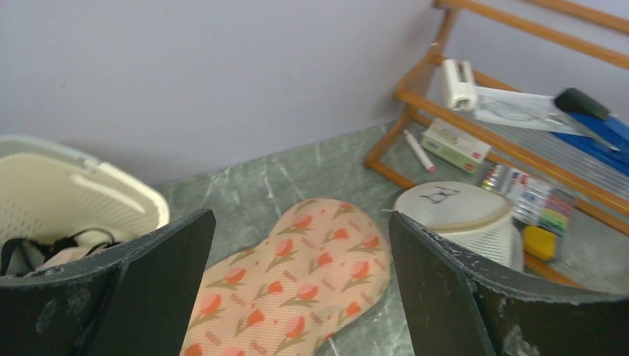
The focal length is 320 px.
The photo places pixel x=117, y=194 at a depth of 38.0 cm.
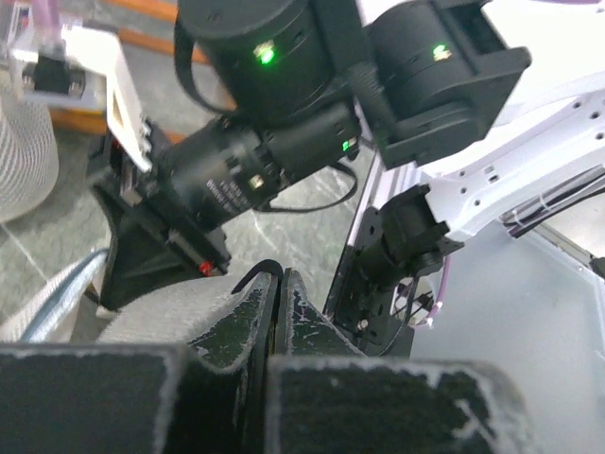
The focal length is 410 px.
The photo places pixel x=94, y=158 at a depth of 22.1 cm.
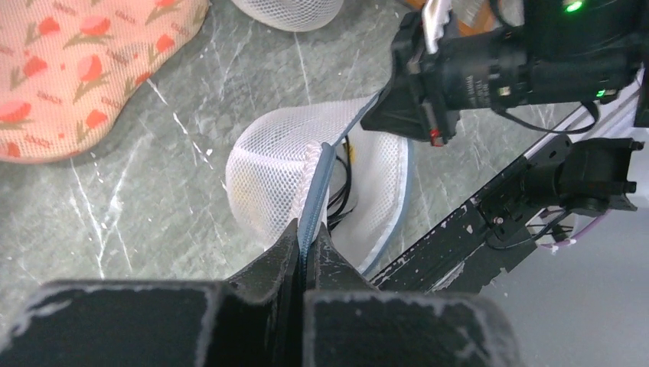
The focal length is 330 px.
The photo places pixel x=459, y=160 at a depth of 48.1 cm.
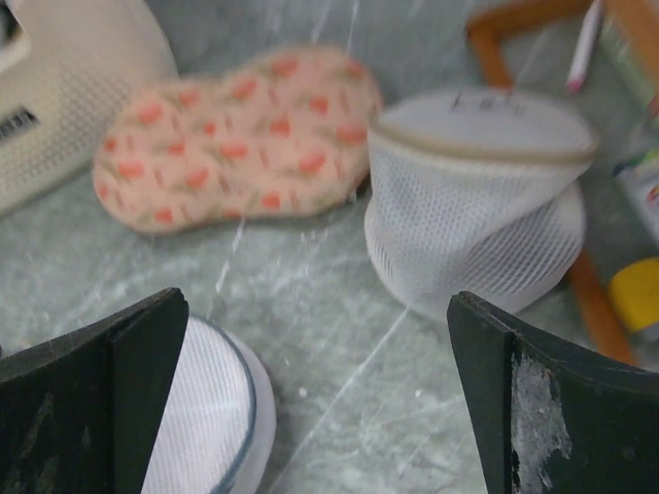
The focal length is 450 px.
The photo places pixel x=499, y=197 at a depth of 28.1 cm.
